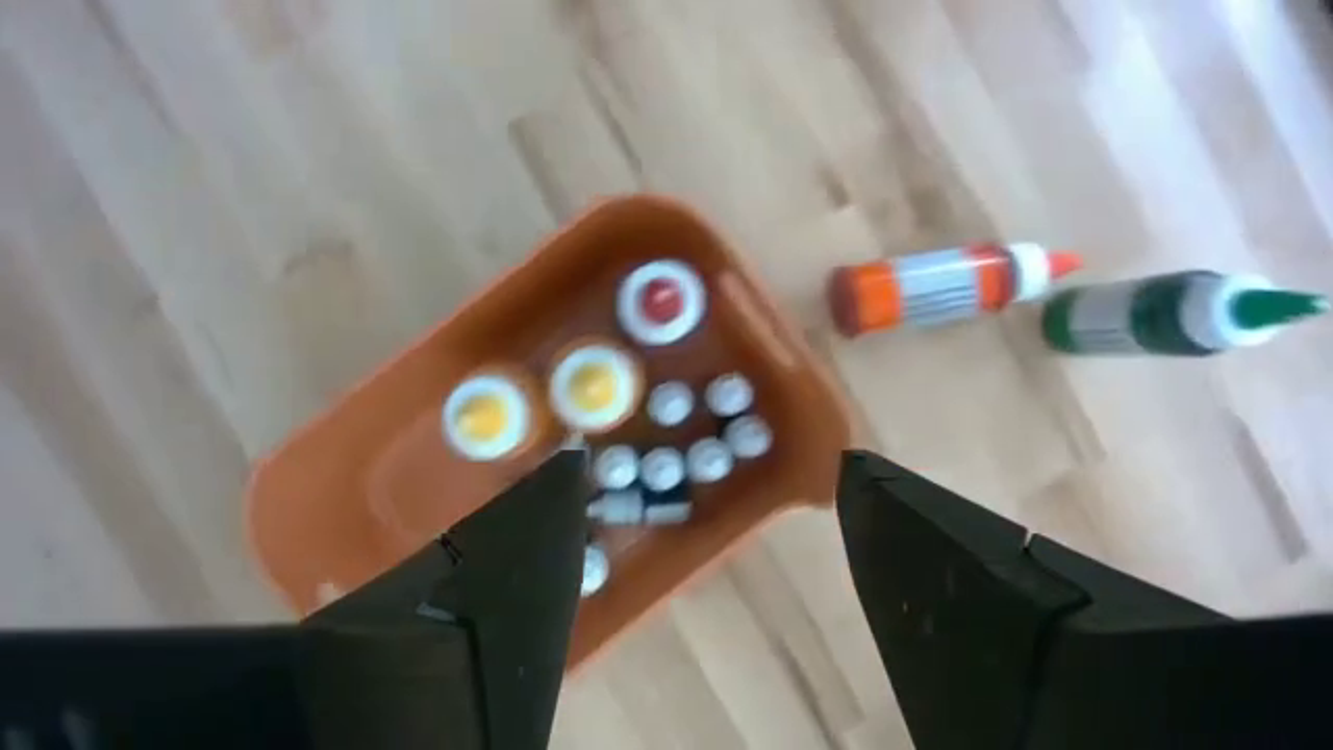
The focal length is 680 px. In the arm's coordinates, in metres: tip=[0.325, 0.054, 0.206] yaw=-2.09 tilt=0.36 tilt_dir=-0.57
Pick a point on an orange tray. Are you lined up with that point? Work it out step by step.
Orange tray: pixel (417, 523)
Going straight down, the gripper lands at: (682, 417)
Error right in the image ≈ -0.122 m
Error up in the image ≈ -0.052 m
Image right, in the arm's axes = (cos(yaw), sin(yaw)) = (cos(-2.09), sin(-2.09)) = (-0.496, -0.868)
Image up, in the arm's axes = (-sin(yaw), cos(yaw)) = (0.868, -0.496)
Move = error right * image right + error up * image up = -0.122 * (-0.496, -0.868) + (-0.052) * (0.868, -0.496) = (0.015, 0.132) m
Goal = tip + move = (0.325, 0.054) + (0.015, 0.132) = (0.340, 0.186) m
Length of the move = sqrt(0.015^2 + 0.132^2) = 0.133 m
Lined up (within 0.02 m)? 0.133 >= 0.02, so no
